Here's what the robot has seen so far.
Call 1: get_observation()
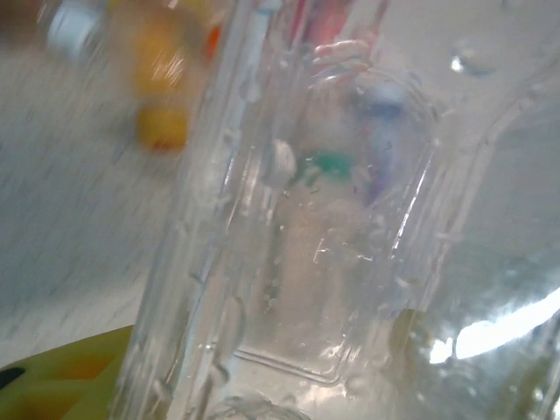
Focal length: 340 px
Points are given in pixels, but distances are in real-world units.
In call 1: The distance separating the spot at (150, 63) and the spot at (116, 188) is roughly 8.0 cm.
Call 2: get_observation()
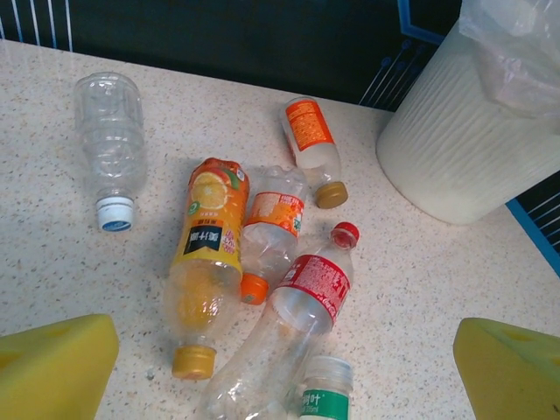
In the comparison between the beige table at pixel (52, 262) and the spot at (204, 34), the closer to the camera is the beige table at pixel (52, 262).
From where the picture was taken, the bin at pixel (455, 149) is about 44.0 cm away.
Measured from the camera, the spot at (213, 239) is 28.8 cm away.
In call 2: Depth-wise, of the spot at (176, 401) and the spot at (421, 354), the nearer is the spot at (176, 401).
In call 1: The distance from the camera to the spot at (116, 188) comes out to 21.8 cm.
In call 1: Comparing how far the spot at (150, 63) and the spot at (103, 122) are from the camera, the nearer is the spot at (150, 63).
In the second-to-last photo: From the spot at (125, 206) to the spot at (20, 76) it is 10.5 cm.
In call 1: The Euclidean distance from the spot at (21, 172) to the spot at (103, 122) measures 5.7 cm.
